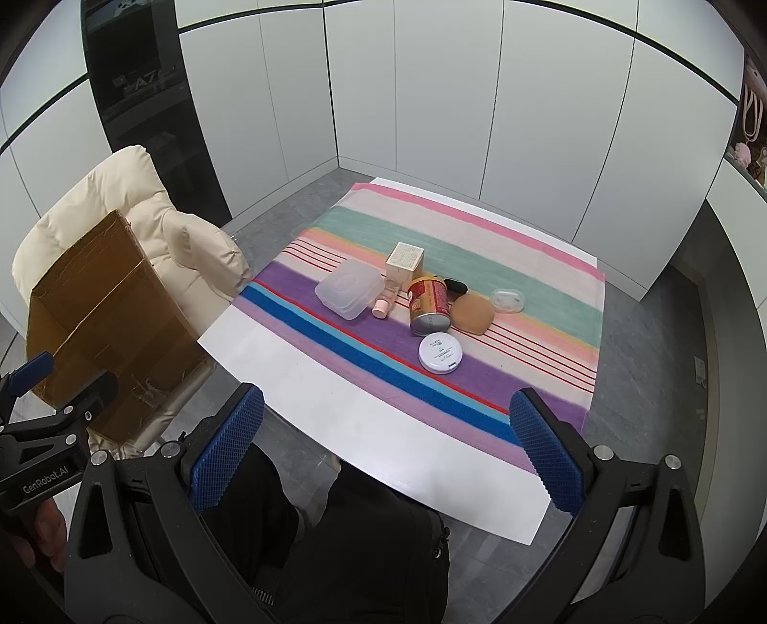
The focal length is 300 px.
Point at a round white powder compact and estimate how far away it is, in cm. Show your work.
Pixel: (440, 354)
Edge pixels: (420, 343), (459, 362)
Size in the image = sqrt((459 - 420)^2 + (362 - 343)^2) = 43 px
Physical size ≈ 5.7 cm
Distance = focal length * physical size / size in the image = 300 * 5.7 / 43 = 39.8 cm
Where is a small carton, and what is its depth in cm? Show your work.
Pixel: (406, 260)
Edge pixels: (399, 284), (411, 244)
Size in the image = sqrt((411 - 399)^2 + (284 - 244)^2) = 42 px
Physical size ≈ 6.2 cm
Distance = focal length * physical size / size in the image = 300 * 6.2 / 42 = 44.3 cm
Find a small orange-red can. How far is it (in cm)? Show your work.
Pixel: (427, 293)
Edge pixels: (426, 277), (431, 333)
Size in the image = sqrt((431 - 426)^2 + (333 - 277)^2) = 56 px
Physical size ≈ 7.5 cm
Distance = focal length * physical size / size in the image = 300 * 7.5 / 56 = 40.2 cm
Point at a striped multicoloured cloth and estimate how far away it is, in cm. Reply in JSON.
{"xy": [544, 347], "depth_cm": 38.2}
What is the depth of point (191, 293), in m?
0.530
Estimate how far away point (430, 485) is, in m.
0.281
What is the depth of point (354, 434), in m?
0.322
